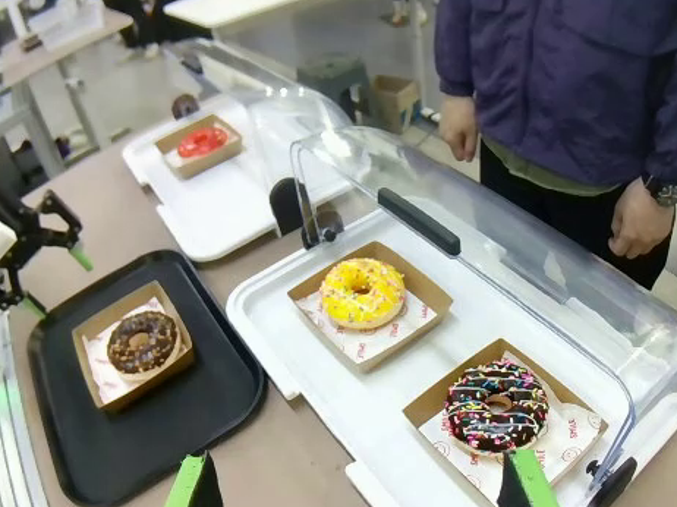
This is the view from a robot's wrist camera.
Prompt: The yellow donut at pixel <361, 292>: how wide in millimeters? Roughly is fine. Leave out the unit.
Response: 91

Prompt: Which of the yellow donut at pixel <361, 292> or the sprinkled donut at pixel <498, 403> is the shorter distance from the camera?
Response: sprinkled donut

